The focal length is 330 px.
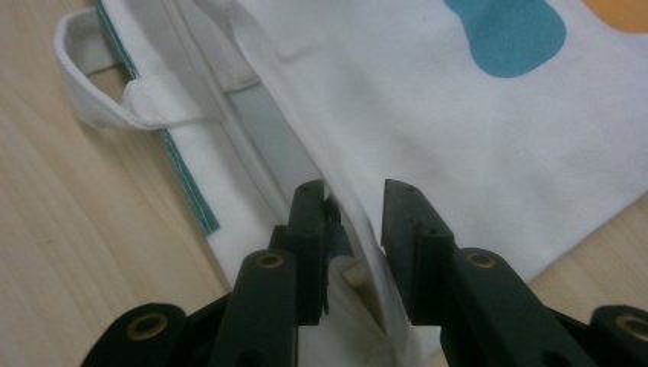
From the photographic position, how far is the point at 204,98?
144 mm

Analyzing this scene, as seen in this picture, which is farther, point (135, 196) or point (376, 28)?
point (376, 28)

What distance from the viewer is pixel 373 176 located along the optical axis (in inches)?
6.29

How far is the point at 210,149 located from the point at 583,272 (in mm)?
179

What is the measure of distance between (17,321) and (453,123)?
0.655 ft

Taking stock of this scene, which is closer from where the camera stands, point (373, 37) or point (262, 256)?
point (262, 256)

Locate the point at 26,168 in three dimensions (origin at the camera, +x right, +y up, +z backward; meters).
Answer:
(-0.119, 0.006, -0.132)

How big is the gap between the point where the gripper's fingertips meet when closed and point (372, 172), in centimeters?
5.2

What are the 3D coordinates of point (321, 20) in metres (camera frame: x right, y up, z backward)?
(-0.001, 0.085, -0.174)

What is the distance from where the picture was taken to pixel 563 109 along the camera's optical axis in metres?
0.18

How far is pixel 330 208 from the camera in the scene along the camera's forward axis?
0.10m

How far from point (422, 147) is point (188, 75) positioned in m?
0.12

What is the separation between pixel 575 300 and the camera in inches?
5.82

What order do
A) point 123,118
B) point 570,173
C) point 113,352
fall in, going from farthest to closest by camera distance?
point 570,173 > point 123,118 > point 113,352

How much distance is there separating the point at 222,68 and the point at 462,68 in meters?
0.13

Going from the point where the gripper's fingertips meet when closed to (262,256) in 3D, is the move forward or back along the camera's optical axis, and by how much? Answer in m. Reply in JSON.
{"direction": "back", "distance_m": 0.043}

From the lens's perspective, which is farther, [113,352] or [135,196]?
[135,196]

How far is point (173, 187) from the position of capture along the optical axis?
0.13m

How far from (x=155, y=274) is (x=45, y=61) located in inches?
4.05

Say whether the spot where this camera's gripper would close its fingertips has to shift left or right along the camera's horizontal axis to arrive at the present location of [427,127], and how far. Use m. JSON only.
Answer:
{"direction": "right", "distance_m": 0.043}

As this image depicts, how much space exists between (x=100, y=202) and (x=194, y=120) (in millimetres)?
50

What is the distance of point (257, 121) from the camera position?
0.15 metres

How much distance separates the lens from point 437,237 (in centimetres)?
7.2

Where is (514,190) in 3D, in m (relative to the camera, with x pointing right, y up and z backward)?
(0.095, -0.004, -0.164)

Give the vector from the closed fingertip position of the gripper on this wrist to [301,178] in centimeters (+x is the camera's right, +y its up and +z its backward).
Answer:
(-1.8, 0.9, -2.8)

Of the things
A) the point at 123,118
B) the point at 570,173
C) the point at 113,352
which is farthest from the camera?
the point at 570,173

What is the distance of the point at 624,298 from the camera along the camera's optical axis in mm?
151
